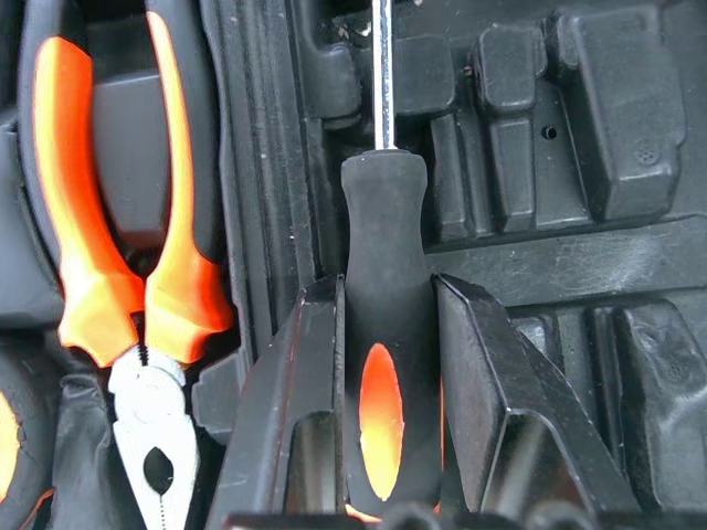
The screwdriver at (381, 364) appears at a camera distance of 3.8 in.
The distance from the camera to the point at (151, 67) is 4.7 in.
The point at (628, 277) lies at roughly 4.3 in from the camera.
Between the screwdriver at (381, 364) and the point at (628, 277), the distance is 2.6 in.
From the viewpoint, the point at (589, 348) is farther than the point at (463, 453) by approximately 0.8 in.
The depth of the point at (72, 137) is 4.3 in.
